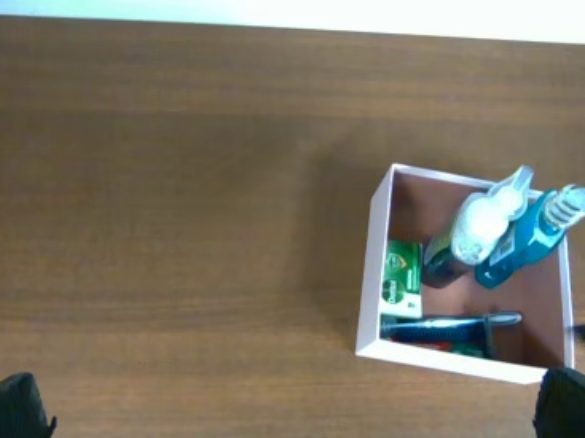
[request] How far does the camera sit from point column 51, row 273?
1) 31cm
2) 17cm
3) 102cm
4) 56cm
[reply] 4) 56cm
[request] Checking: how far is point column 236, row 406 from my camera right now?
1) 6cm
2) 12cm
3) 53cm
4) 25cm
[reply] 3) 53cm
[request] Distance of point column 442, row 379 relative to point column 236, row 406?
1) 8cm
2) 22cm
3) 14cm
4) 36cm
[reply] 2) 22cm
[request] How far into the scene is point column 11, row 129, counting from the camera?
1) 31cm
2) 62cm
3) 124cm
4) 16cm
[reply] 2) 62cm
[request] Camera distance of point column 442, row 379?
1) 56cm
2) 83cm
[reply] 1) 56cm
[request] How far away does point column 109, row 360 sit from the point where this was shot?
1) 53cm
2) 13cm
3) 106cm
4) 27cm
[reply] 1) 53cm
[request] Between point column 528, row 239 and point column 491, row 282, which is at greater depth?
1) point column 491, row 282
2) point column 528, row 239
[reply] 1) point column 491, row 282
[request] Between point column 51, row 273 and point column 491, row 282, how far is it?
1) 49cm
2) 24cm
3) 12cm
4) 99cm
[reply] 1) 49cm
